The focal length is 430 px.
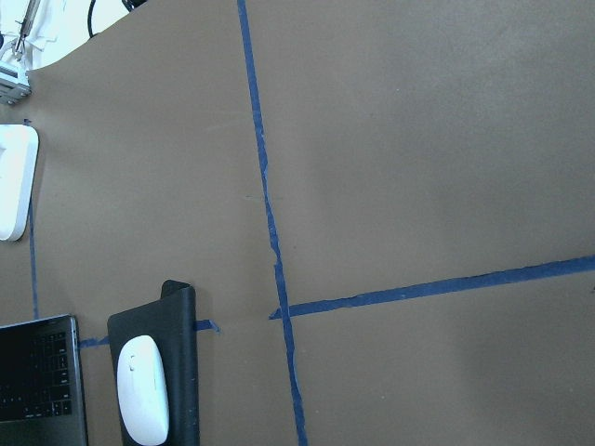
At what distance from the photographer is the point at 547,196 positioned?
0.308 meters

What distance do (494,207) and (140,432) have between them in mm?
404

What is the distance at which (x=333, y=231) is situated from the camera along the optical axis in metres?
0.386

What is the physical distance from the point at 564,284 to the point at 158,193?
1.335 feet

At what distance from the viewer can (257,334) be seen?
414mm

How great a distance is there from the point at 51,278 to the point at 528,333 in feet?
1.861

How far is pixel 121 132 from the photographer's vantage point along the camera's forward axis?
53.7 centimetres

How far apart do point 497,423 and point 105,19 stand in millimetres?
694

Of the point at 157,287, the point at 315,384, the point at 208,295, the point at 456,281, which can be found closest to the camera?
the point at 456,281

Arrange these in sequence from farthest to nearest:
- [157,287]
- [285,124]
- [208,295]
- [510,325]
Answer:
[157,287] → [208,295] → [285,124] → [510,325]

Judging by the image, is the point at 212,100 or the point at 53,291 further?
the point at 53,291

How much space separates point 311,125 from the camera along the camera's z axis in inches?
16.01

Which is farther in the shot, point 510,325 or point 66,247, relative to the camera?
point 66,247

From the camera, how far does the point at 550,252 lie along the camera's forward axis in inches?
11.95

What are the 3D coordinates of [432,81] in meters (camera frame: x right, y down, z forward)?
(0.111, -0.116, 0.355)

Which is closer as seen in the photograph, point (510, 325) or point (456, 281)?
point (510, 325)

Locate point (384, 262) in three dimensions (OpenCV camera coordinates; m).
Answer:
(0.072, 0.034, 0.361)

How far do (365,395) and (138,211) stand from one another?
330mm

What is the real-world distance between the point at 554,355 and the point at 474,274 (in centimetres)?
7.4

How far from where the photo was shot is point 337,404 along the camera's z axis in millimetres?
369

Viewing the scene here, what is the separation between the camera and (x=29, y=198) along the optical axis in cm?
61.6

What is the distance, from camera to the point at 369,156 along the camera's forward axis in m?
0.376

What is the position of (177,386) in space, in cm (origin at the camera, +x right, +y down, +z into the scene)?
(-12.5, 16.9, 44.1)
